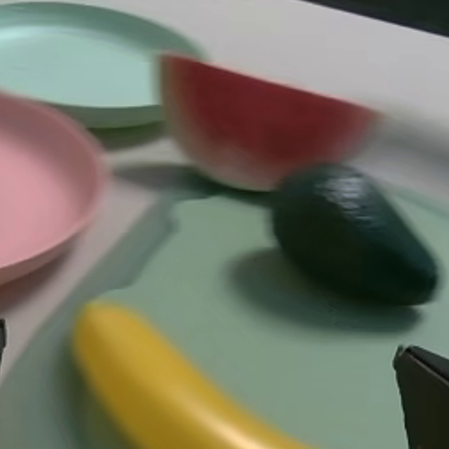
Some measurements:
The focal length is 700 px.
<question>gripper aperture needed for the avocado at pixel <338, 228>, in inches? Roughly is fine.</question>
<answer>It measures about 2 inches.</answer>
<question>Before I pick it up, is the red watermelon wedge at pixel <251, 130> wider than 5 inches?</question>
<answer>nope</answer>
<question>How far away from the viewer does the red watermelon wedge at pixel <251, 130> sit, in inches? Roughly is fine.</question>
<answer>15 inches, roughly.</answer>
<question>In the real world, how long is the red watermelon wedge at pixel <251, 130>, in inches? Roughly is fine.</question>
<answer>I make the red watermelon wedge at pixel <251, 130> about 4 inches.</answer>
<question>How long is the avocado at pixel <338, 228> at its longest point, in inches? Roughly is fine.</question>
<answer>3 inches, roughly.</answer>
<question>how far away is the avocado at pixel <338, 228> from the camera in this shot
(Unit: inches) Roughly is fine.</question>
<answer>Roughly 13 inches from the viewpoint.</answer>
